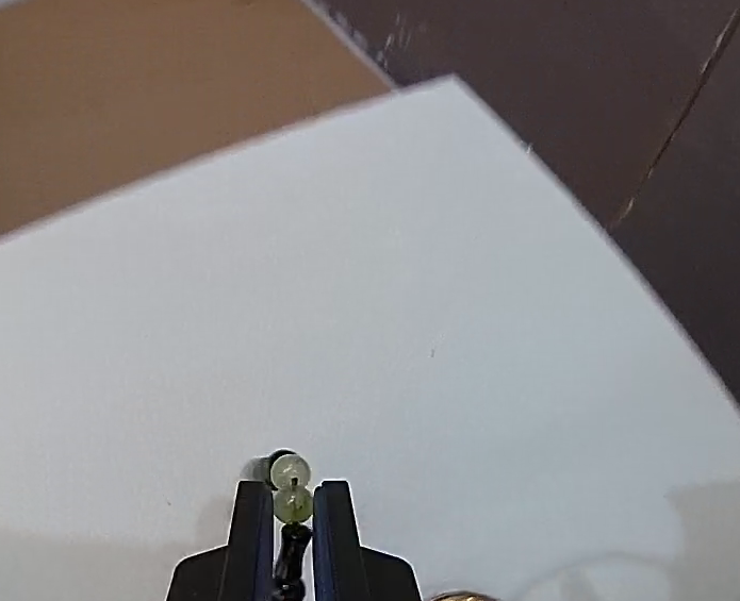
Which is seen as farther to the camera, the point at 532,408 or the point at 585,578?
the point at 532,408

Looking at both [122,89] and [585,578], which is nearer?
[585,578]

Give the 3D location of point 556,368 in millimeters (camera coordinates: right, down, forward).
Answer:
(71, 25, 243)

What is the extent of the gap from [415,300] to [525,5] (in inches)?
23.26

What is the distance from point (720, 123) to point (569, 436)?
1.514 ft

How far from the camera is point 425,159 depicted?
0.29 meters

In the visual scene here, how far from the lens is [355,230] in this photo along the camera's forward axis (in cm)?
26.4

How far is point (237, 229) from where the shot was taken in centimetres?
25.7

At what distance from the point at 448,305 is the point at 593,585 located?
117mm

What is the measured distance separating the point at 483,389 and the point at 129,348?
128mm

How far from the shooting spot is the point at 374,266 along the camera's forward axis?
0.839ft

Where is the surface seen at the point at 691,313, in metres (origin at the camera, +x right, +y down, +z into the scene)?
(0.353, 0.010, 0.657)

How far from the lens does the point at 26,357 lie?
0.699 feet

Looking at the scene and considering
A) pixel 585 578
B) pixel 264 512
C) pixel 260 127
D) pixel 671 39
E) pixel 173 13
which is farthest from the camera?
pixel 173 13

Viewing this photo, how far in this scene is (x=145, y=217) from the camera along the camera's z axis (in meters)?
0.25

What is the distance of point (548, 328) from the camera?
9.90 inches

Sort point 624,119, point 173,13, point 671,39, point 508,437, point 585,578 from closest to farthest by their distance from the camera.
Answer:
point 585,578, point 508,437, point 671,39, point 624,119, point 173,13

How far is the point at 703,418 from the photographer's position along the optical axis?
238 mm

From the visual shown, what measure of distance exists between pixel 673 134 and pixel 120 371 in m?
0.58

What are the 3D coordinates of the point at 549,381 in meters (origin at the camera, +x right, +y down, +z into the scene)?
(0.068, 0.030, 0.239)

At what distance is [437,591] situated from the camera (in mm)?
193

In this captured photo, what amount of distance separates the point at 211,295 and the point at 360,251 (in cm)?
6.1
